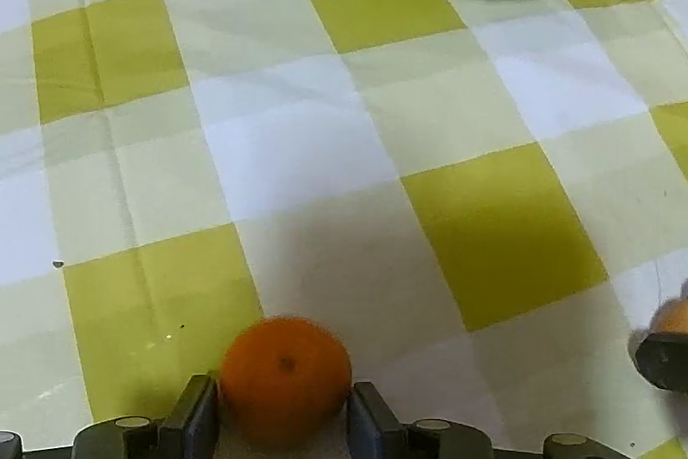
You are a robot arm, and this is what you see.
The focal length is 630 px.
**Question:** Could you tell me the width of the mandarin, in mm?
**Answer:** 32

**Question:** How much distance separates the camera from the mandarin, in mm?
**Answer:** 143

